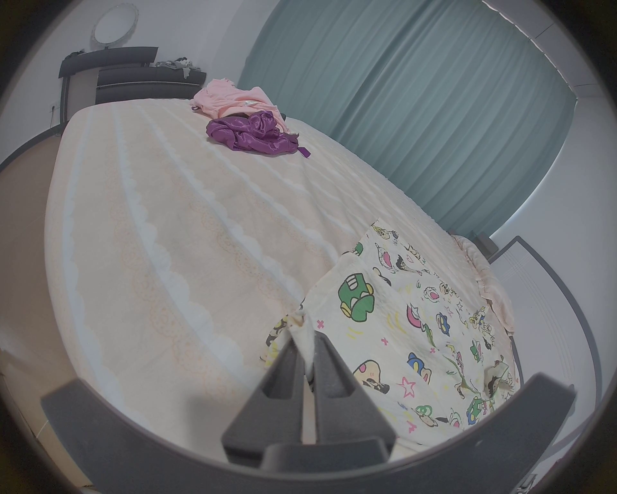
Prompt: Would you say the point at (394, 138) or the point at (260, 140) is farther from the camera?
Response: The point at (394, 138)

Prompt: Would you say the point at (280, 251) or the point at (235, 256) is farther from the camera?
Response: The point at (280, 251)

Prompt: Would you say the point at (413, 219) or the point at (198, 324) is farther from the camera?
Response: The point at (413, 219)

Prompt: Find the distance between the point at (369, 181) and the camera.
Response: About 25.2 inches

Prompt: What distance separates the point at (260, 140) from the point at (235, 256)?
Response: About 11.6 inches

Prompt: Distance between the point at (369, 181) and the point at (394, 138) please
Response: About 39.0 inches

